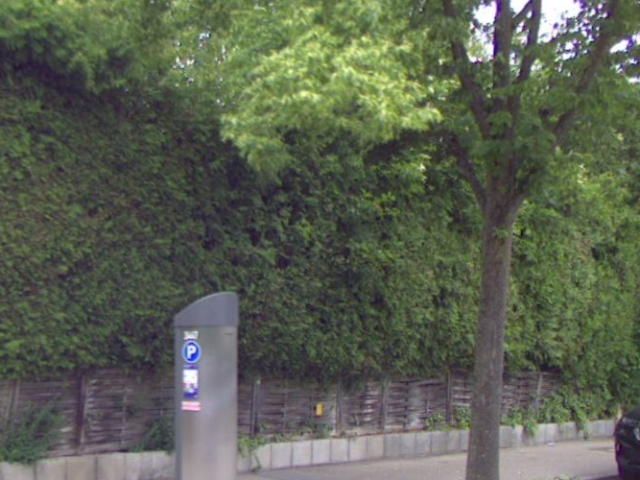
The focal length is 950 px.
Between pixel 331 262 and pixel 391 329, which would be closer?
pixel 331 262

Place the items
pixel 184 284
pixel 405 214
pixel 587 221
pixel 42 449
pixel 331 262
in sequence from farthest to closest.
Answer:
pixel 587 221
pixel 405 214
pixel 331 262
pixel 184 284
pixel 42 449

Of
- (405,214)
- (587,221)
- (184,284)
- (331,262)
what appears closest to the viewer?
(184,284)

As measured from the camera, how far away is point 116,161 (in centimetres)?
949

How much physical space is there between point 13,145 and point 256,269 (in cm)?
374

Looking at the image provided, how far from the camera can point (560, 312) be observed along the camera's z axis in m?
17.0

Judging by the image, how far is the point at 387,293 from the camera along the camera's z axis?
42.9ft

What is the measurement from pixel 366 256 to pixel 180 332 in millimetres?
6124

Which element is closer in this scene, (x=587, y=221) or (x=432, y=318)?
(x=432, y=318)

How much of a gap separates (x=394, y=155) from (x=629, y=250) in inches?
281

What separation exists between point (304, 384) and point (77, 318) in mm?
4215

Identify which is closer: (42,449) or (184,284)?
(42,449)

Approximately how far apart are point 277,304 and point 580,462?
548 cm

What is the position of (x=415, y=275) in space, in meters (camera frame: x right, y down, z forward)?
(1.21, 0.46, 13.38)

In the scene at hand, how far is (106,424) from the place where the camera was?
393 inches

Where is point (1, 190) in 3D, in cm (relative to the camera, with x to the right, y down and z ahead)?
(-281, -47, 826)

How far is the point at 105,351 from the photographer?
31.9 feet

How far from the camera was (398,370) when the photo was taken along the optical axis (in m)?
14.2

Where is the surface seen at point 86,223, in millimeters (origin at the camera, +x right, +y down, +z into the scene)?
(-2221, -183, 9087)

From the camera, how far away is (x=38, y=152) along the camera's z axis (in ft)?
28.2

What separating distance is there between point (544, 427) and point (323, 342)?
638cm

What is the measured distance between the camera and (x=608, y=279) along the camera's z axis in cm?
1818

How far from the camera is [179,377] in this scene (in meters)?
6.65
